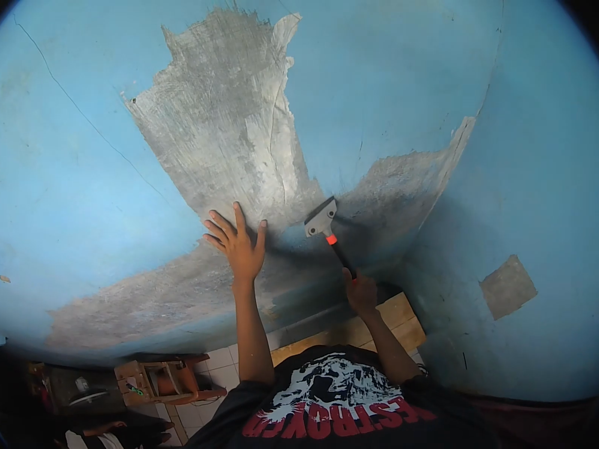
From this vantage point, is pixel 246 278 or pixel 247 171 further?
pixel 246 278

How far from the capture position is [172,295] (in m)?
0.653

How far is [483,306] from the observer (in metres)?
0.764

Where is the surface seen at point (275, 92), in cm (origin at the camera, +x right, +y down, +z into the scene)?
(-3.1, -18.5, 28.4)

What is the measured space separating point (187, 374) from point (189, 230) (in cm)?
166.7

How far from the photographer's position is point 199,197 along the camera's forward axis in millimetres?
386

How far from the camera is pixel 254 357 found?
0.405 meters

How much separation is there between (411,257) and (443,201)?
538 millimetres

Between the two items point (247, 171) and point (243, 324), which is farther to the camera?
point (243, 324)

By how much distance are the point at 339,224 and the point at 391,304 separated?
1.109 metres

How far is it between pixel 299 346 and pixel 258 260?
117.7 cm

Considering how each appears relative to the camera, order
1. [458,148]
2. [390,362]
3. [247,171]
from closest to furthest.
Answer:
1. [247,171]
2. [390,362]
3. [458,148]

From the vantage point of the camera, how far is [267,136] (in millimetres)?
343

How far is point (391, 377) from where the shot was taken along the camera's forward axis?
397 millimetres

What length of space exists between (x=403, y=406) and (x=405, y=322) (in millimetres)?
1370

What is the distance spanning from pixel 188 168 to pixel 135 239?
8.18 inches

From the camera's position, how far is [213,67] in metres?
0.218

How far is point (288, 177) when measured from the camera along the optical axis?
441 millimetres

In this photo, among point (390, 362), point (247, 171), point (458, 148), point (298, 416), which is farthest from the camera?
point (458, 148)

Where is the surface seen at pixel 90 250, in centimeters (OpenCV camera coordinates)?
(-43.6, 5.1, 33.0)

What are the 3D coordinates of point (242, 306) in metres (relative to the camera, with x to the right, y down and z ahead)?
(-0.119, 0.172, 0.452)

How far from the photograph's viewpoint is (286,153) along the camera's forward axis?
39.0cm
